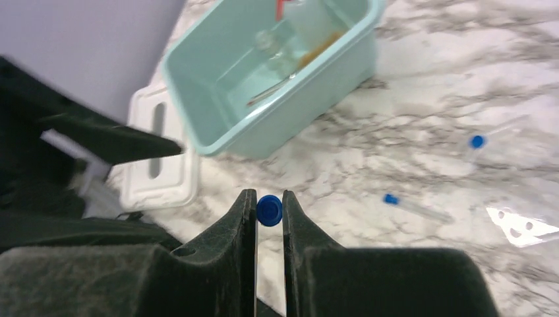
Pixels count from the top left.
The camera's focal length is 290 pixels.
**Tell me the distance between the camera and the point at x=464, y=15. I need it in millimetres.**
402 mm

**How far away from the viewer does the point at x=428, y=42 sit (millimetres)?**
417 mm

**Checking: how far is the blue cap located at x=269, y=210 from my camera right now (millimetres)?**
129 mm

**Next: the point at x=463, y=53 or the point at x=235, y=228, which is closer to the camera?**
the point at x=235, y=228

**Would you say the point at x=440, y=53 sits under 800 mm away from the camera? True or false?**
true

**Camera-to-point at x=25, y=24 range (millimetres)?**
519 mm

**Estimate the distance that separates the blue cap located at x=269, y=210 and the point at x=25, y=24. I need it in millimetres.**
663 mm

